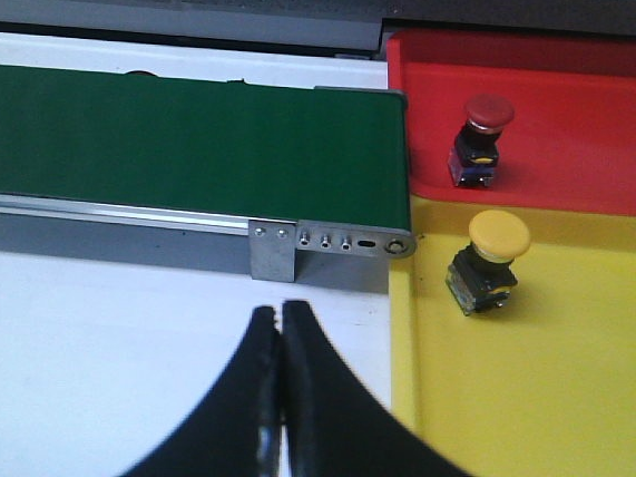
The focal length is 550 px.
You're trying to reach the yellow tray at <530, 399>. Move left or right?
Right
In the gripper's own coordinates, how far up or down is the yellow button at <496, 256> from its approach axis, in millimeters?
Down 86 mm
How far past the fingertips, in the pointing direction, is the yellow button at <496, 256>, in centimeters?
21 cm
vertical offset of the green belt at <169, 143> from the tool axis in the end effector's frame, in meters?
Down 0.04 m
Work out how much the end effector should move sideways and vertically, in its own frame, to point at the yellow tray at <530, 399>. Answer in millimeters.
Right 159 mm, down 175 mm
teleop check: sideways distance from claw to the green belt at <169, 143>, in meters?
Left 0.09 m
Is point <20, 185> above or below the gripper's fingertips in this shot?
Above
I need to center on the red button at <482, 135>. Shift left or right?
Right
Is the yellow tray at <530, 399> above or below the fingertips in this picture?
Below
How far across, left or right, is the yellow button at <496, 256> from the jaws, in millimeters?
Right 133 mm
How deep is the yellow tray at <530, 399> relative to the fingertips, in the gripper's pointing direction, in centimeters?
19 cm
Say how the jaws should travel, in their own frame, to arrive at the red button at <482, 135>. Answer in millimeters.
Right 160 mm, down 38 mm, forward 333 mm
